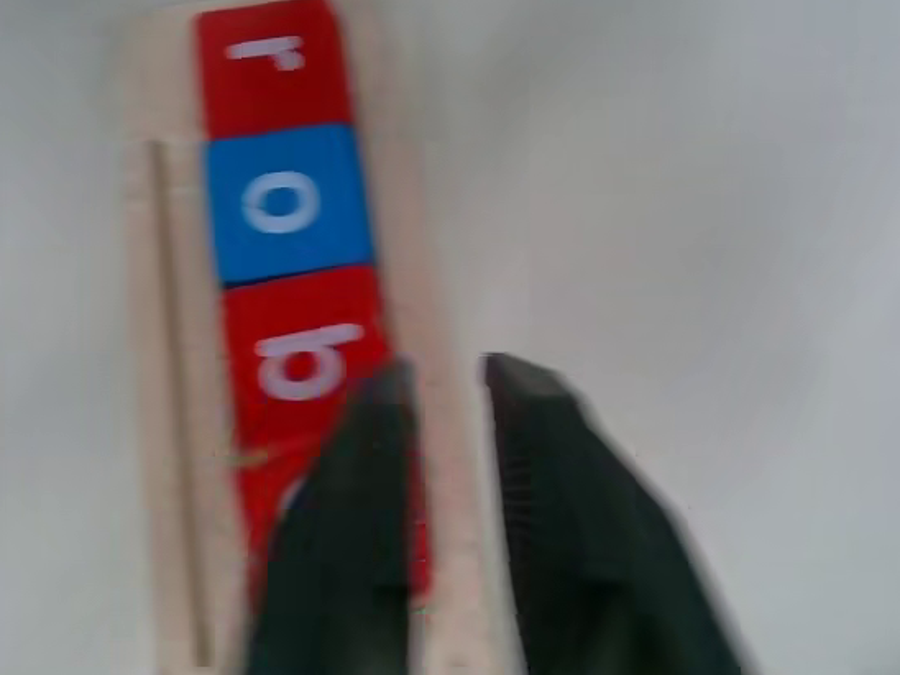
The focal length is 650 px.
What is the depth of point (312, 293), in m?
0.119
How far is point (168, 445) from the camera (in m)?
0.126
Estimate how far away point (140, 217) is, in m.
0.137
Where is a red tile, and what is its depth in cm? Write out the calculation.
Pixel: (270, 58)
Edge pixels: (200, 76), (342, 58)
Span in the image = sqrt((342 - 200)^2 + (76 - 58)^2) = 143 px
True span: about 2.9 cm
Depth = focal length * true span / span in the image = 650 * 2.9 / 143 = 13.2 cm
